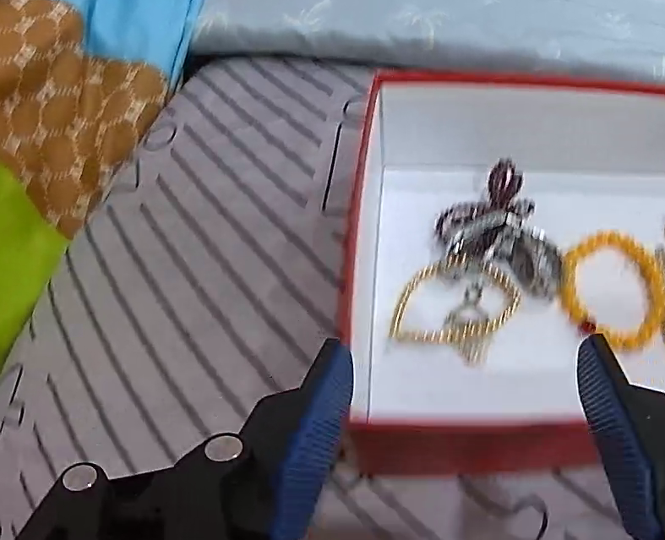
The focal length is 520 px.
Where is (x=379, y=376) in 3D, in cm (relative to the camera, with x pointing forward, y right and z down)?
(21.9, 1.9, 4.5)

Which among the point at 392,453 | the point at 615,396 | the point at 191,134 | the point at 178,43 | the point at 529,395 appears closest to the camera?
the point at 615,396

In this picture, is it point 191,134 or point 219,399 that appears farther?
point 191,134

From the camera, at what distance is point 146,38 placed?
0.360 m

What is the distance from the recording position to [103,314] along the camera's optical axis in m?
0.251

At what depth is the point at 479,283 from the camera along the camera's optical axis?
241 millimetres

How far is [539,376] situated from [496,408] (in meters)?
0.025

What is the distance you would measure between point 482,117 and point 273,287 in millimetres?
140

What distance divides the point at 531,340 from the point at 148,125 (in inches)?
11.88

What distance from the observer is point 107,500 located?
0.242 ft

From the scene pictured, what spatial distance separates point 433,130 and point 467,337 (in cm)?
11.6

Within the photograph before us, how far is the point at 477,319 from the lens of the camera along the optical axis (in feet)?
0.750

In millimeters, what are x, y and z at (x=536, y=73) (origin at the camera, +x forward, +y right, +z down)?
(317, 136, -135)

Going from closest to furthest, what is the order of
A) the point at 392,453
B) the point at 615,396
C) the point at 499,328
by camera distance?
the point at 615,396 < the point at 392,453 < the point at 499,328

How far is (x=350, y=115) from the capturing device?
32.8cm

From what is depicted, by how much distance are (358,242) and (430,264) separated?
2.87 inches

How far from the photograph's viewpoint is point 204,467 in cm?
7.8

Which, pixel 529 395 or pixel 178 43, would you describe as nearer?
pixel 529 395

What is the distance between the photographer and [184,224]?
11.16 inches

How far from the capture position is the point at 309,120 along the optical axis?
1.082 ft

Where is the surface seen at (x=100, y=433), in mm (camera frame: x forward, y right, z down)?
(213, -109, 75)

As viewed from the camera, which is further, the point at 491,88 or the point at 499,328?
the point at 491,88

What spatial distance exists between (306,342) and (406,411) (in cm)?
5.5
